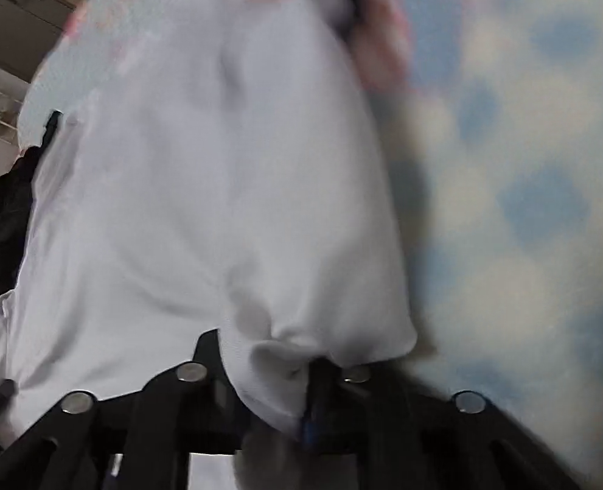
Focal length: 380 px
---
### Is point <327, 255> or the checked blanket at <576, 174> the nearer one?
the checked blanket at <576, 174>

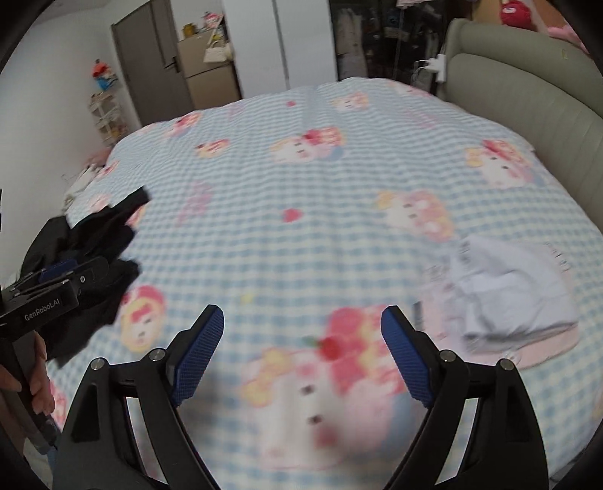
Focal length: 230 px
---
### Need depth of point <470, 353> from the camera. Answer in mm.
approximately 177 mm

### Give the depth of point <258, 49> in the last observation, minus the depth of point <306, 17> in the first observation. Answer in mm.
1137 mm

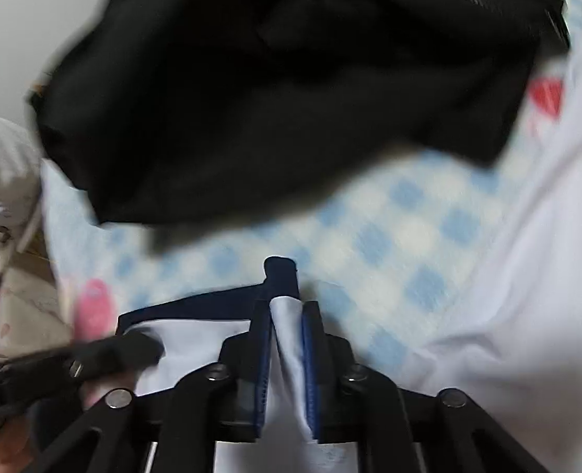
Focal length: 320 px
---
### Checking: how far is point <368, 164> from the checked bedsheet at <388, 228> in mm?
approximately 39 mm

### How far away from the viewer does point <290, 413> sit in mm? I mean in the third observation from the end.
approximately 81 mm

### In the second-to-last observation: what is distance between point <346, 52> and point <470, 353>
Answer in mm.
approximately 1922 mm

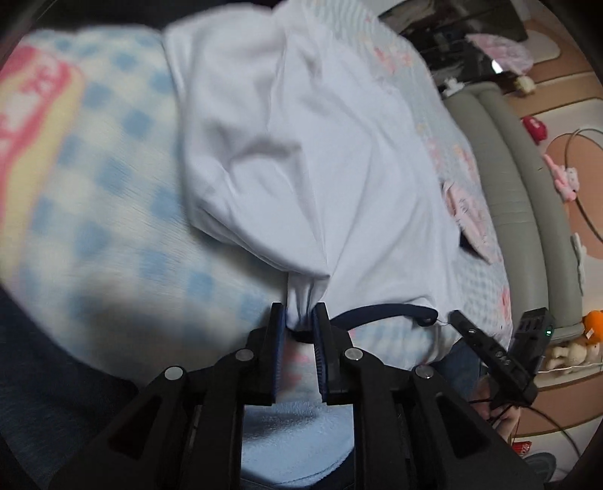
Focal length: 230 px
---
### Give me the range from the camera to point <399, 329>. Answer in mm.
approximately 192 mm

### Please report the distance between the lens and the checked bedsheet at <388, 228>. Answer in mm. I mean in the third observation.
approximately 144 mm

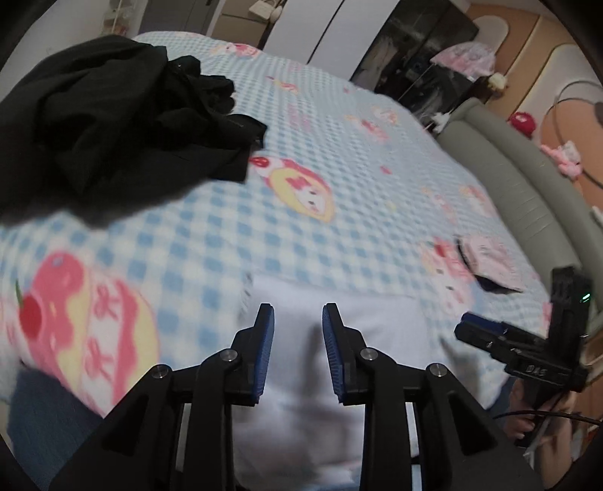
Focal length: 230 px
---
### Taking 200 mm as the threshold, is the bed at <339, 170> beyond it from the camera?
yes

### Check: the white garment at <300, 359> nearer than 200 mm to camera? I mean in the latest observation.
yes

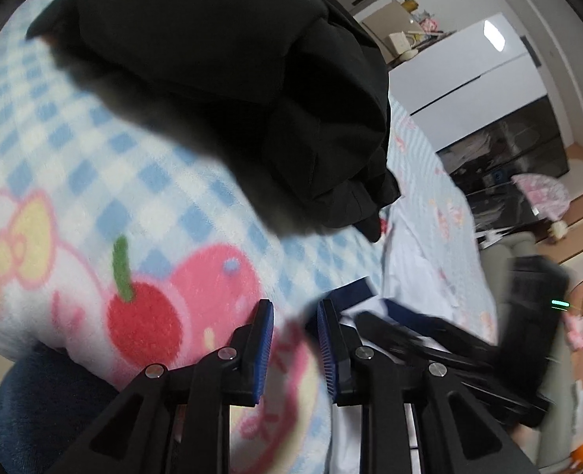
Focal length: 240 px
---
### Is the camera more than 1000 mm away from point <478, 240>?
yes

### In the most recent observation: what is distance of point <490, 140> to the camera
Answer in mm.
approximately 1426 mm

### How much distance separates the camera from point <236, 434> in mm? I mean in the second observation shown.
approximately 183 mm

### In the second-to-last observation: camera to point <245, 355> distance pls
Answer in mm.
approximately 80 mm

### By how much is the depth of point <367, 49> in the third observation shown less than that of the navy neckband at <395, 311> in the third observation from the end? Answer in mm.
26 mm

